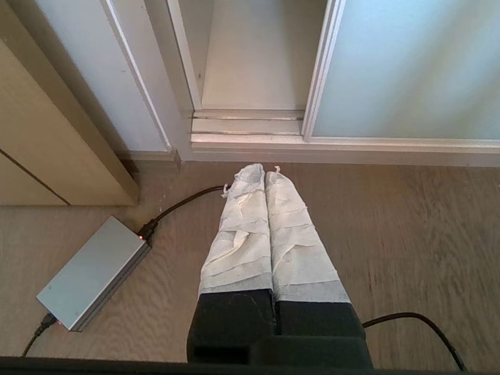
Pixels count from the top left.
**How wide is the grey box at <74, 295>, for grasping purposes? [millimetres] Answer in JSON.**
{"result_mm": 109}

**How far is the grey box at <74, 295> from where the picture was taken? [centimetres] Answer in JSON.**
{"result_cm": 65.2}

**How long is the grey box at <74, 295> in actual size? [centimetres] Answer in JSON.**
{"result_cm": 21.1}

